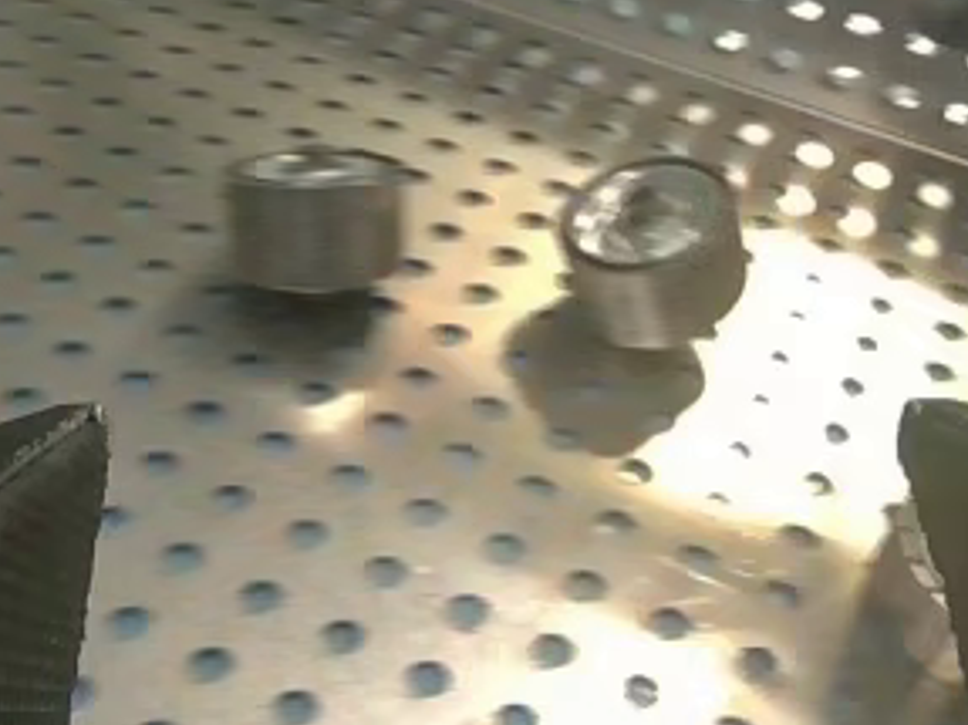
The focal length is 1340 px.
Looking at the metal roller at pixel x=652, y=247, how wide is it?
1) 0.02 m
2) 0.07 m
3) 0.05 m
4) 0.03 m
4) 0.03 m
